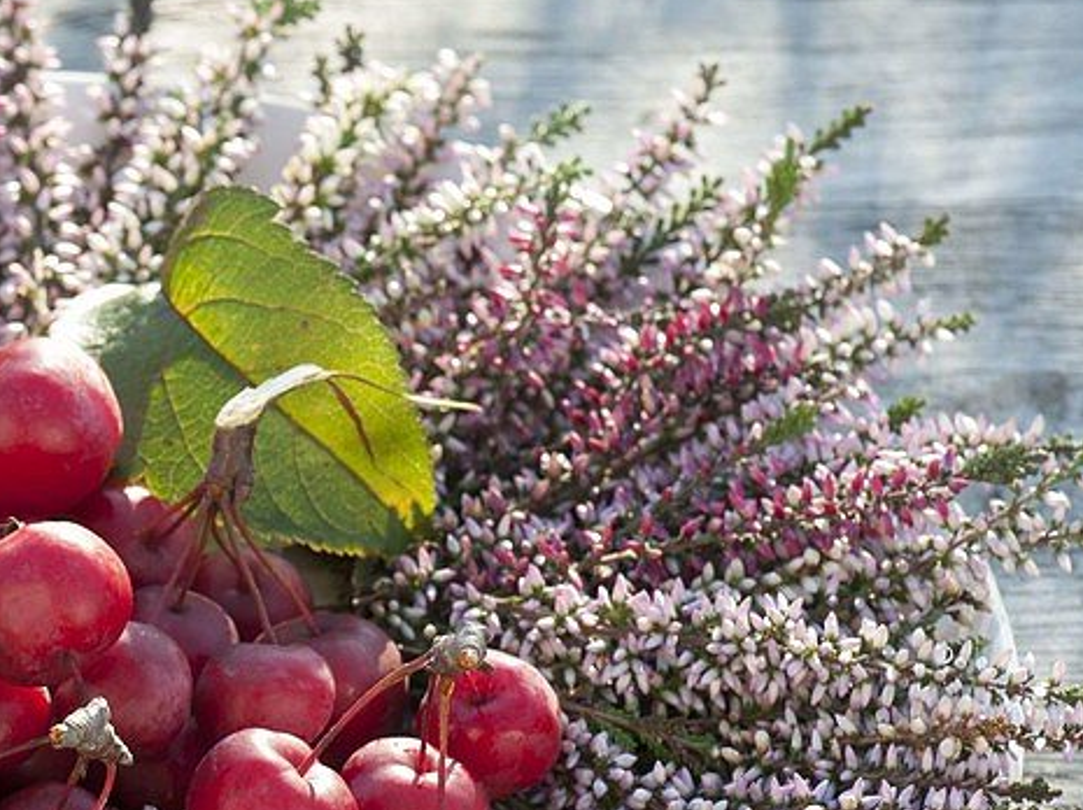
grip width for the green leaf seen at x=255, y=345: 4.7 cm
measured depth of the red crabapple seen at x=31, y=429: 58.4 cm
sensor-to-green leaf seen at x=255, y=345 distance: 60.5 cm
